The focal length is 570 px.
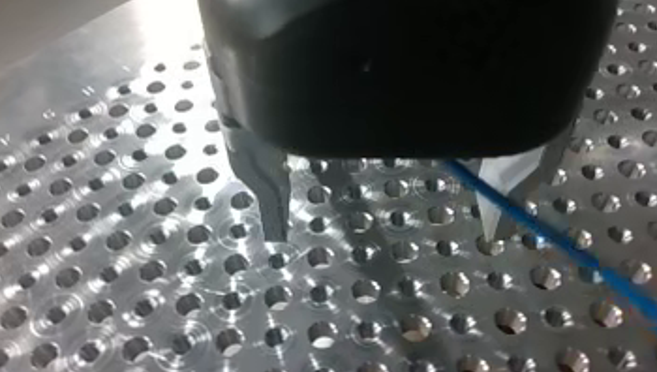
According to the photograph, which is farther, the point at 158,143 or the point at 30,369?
the point at 158,143

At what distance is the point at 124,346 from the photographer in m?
0.18

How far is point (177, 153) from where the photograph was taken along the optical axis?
0.759ft

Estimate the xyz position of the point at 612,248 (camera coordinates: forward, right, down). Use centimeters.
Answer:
(18.3, 9.2, 2.0)

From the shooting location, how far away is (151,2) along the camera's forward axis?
308 millimetres

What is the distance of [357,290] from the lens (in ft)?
0.60

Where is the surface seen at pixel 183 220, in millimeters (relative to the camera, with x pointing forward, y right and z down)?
(208, -53, 13)

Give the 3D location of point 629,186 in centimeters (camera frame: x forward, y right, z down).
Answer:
(19.9, 10.6, 0.0)

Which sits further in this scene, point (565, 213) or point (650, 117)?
point (650, 117)

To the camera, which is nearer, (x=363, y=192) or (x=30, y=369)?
(x=30, y=369)

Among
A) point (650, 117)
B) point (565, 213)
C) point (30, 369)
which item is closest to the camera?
point (30, 369)

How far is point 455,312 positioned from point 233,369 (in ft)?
0.23

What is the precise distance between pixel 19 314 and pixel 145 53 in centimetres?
13.9

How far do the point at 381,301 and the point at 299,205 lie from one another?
5.0cm

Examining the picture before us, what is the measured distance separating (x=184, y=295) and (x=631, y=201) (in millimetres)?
155

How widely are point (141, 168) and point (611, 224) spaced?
17.3 centimetres

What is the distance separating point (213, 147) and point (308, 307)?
0.279 ft

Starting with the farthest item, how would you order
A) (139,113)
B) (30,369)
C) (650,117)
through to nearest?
(139,113)
(650,117)
(30,369)

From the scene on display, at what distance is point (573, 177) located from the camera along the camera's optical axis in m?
0.20

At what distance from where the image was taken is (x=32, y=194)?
223 mm

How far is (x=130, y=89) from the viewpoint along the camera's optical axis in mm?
261

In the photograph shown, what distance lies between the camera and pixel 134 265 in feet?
0.64

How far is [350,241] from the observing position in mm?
194
